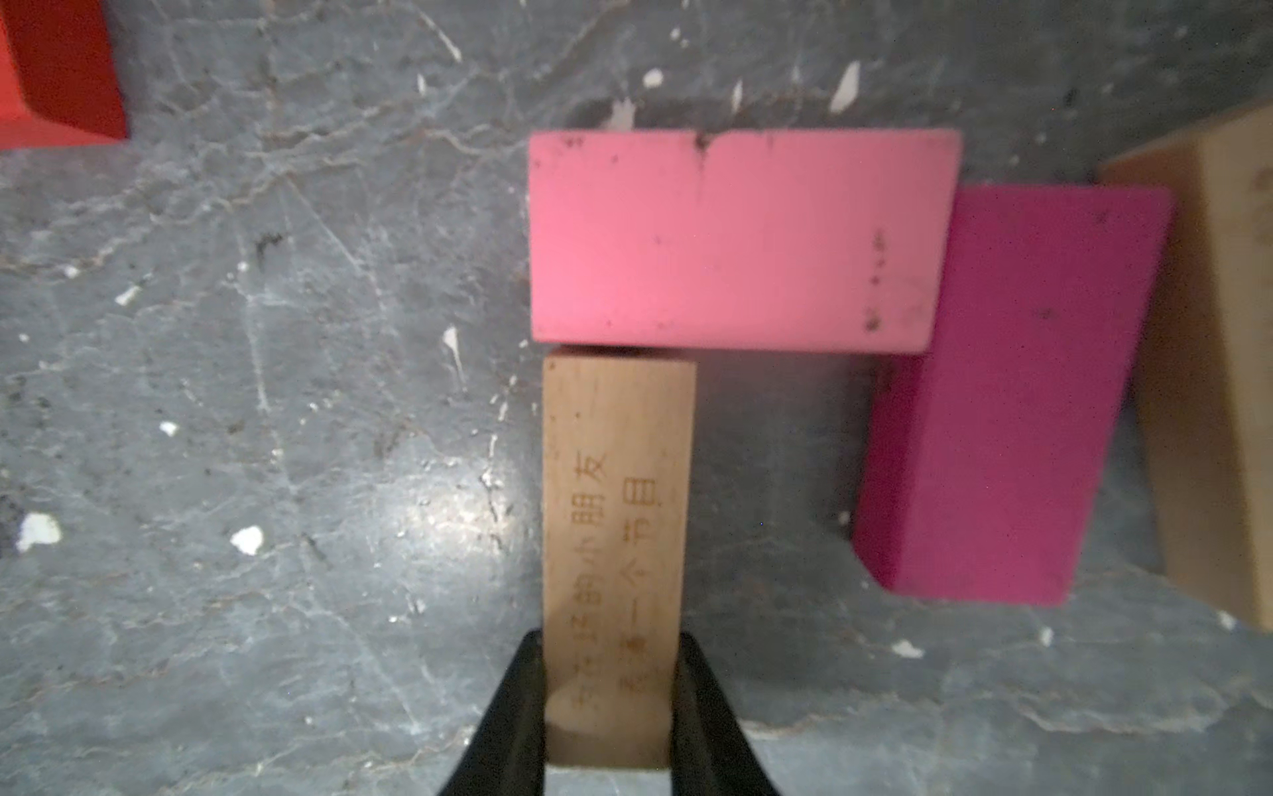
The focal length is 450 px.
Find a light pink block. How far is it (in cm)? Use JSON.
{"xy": [740, 239], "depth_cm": 6.5}
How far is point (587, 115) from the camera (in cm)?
7.6
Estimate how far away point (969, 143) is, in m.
0.073
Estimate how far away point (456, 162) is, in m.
0.079
